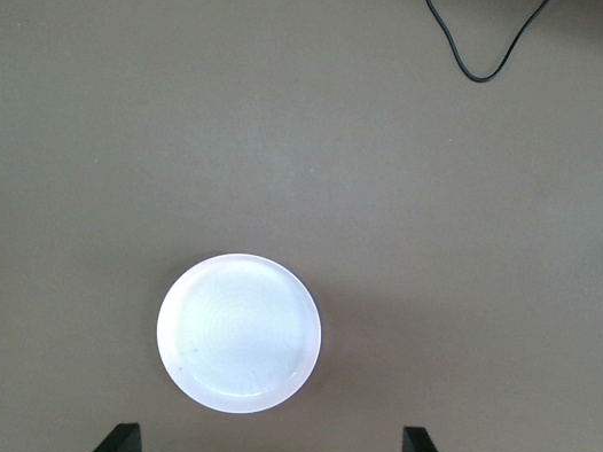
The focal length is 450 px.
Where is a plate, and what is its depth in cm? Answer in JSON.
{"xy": [237, 319], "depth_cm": 51.2}
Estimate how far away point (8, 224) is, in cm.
50.1
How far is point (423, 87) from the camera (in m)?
0.491
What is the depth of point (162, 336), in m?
0.503
